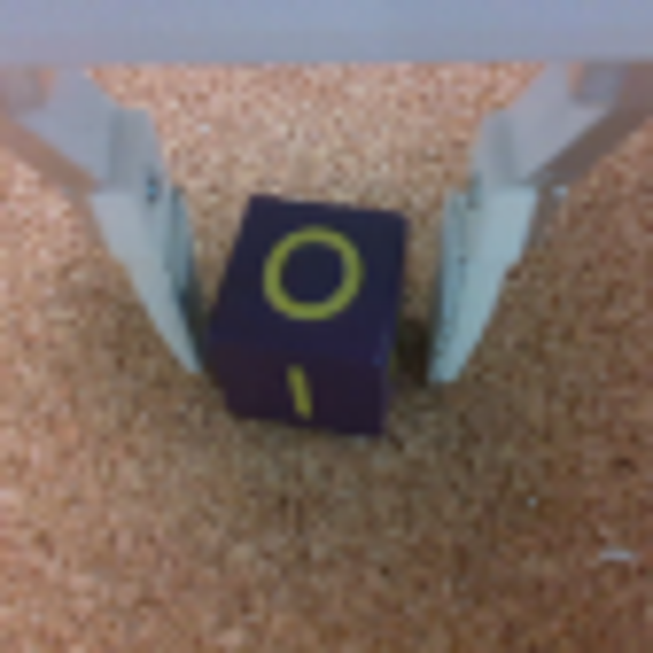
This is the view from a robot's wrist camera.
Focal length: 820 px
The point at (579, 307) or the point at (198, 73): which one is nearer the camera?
the point at (579, 307)
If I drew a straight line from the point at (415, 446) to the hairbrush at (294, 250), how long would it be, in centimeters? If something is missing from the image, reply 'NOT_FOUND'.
NOT_FOUND
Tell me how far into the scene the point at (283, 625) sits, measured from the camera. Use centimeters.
15.7 cm
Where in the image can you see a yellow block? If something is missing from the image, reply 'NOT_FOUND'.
NOT_FOUND
